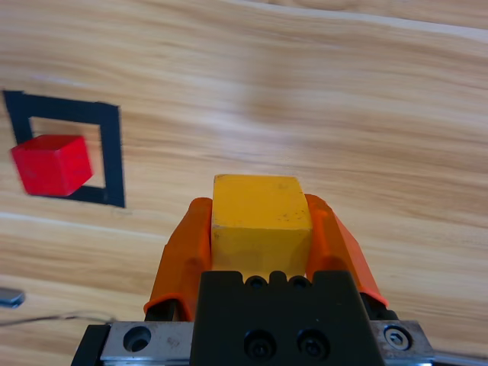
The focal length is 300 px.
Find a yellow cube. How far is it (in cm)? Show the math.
Pixel: (261, 223)
Opposite edges: (212, 226), (311, 229)
Span in pixels = sqrt((311 - 212)**2 + (229 - 226)**2) = 99 px
Physical span ~ 4.1 cm
Depth = focal length * physical span / span in pixels = 300 * 4.1 / 99 = 12.4 cm
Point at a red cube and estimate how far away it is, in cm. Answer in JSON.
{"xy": [51, 162], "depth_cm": 23.3}
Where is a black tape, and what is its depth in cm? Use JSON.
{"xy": [23, 106], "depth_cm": 25.6}
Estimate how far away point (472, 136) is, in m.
0.240
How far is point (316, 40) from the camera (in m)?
0.217
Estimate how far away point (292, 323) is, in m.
0.071
